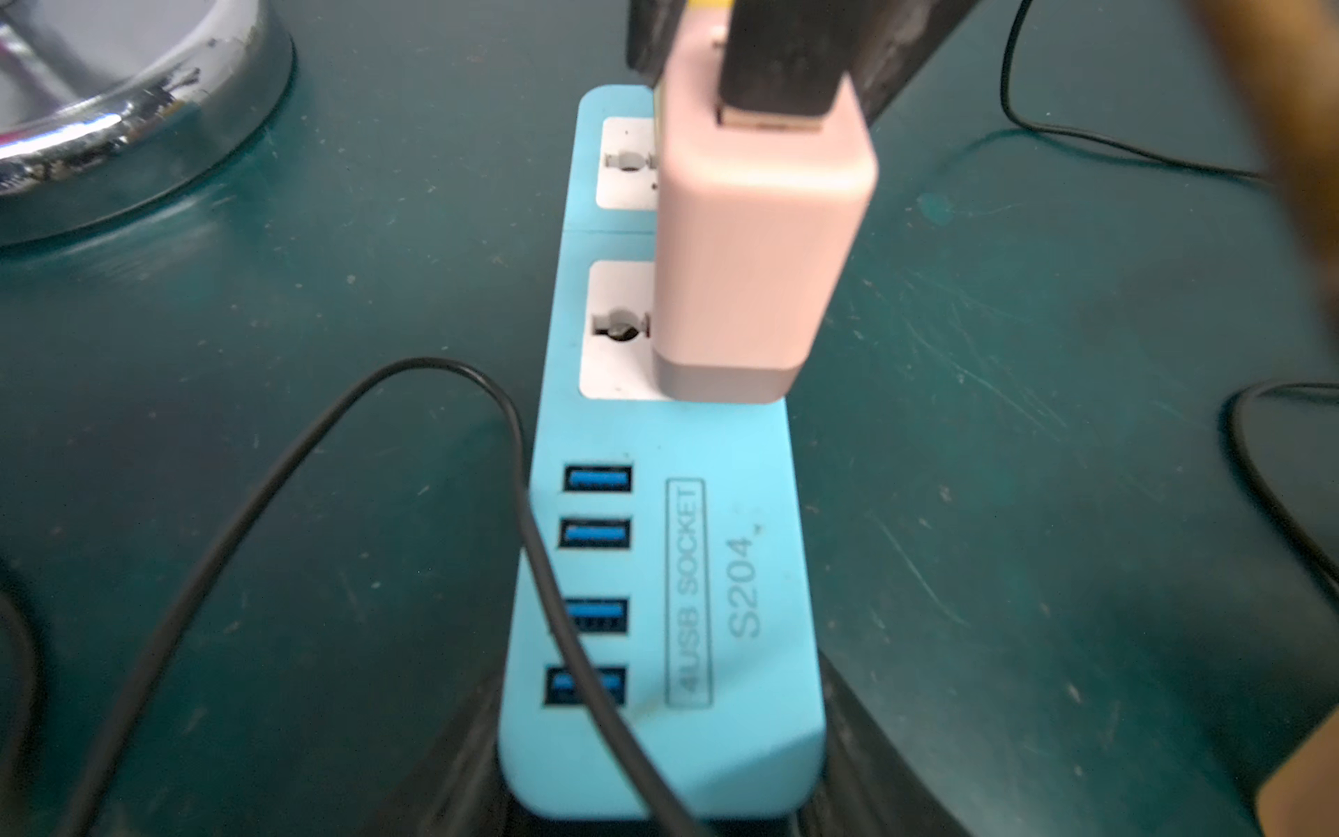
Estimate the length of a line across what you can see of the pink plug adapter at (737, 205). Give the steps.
Actual span ≈ 2.4 cm
Edge pixels: (658, 203), (865, 209)
Apparent span = √((865 − 658)² + (209 − 203)²) = 207 px
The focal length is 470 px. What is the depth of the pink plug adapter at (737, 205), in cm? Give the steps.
Distance from the camera = focal length × actual span / apparent span = 470 × 2.4 / 207 = 5.4 cm
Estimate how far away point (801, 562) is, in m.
0.076
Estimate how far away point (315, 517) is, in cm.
9.9
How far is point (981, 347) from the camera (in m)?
0.130
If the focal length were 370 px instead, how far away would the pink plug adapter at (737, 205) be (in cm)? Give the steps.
Distance from the camera = focal length × actual span / apparent span = 370 × 2.4 / 207 = 4.3 cm
